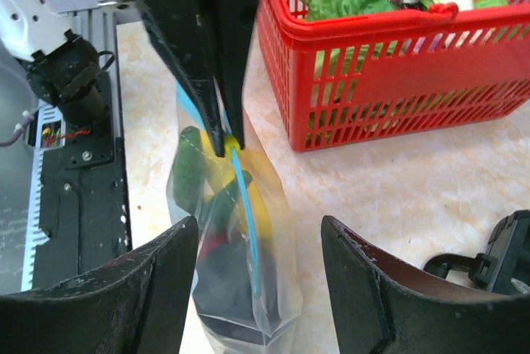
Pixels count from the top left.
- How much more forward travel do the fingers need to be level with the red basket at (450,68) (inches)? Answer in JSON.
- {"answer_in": 10.0}
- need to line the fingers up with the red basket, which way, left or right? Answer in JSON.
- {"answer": "right"}
